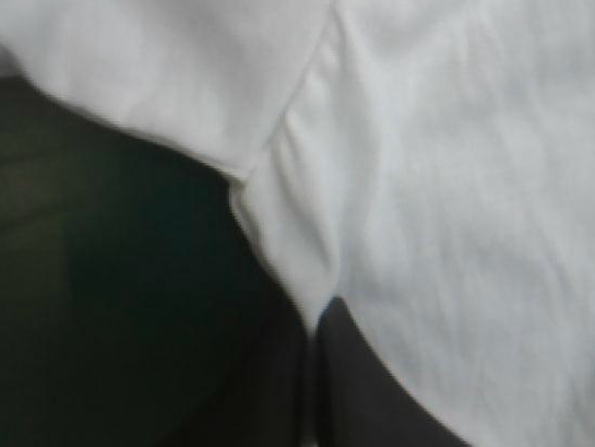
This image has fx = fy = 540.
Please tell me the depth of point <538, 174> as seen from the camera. 13 cm
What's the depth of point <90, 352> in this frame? 12 cm
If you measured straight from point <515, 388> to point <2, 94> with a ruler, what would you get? 14 cm
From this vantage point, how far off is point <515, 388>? 14 cm
